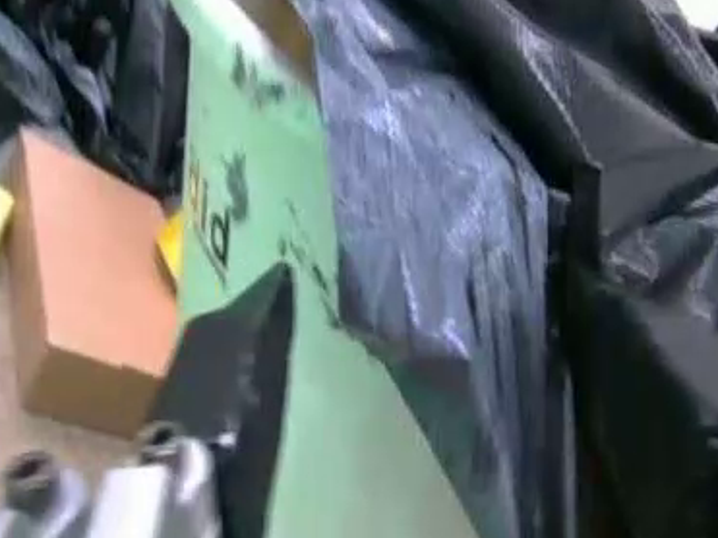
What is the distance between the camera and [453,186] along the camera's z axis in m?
0.112

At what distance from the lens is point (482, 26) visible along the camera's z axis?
126mm

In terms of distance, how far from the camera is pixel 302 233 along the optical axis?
169mm

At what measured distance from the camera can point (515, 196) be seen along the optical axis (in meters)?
0.114

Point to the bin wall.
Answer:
(351, 490)

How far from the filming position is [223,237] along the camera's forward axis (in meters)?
0.187

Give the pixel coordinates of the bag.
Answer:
(525, 124)
